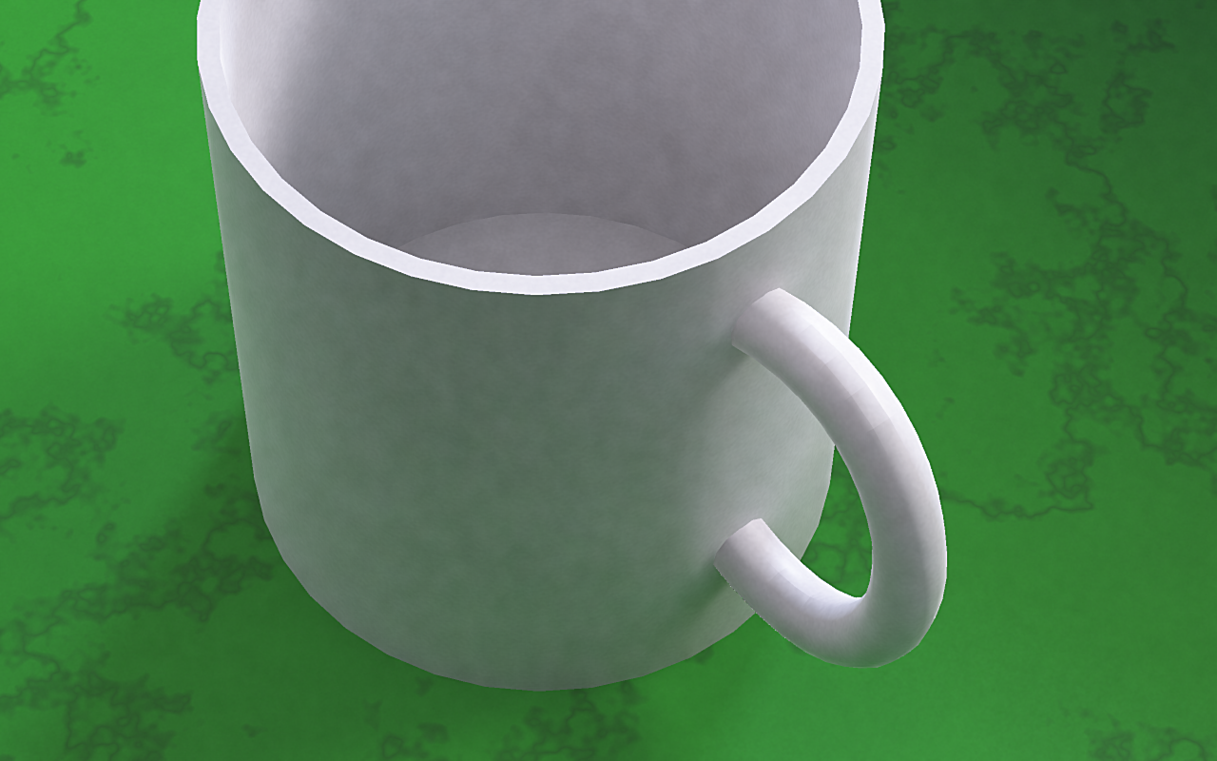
the mug near x=565, y=399 distance from viewpoint (cm) = 41.4
distance from camera to the spot at pixel x=958, y=271 (cm) = 52.3
distance from camera to the spot at pixel x=347, y=261 (cm) = 40.1
the spot at pixel x=452, y=575 depth estimate (cm) = 45.2
camera-to-spot at pixel x=1168, y=157 distance (cm) = 53.8
lens-to-spot at pixel x=447, y=308 distance (cm) = 40.1
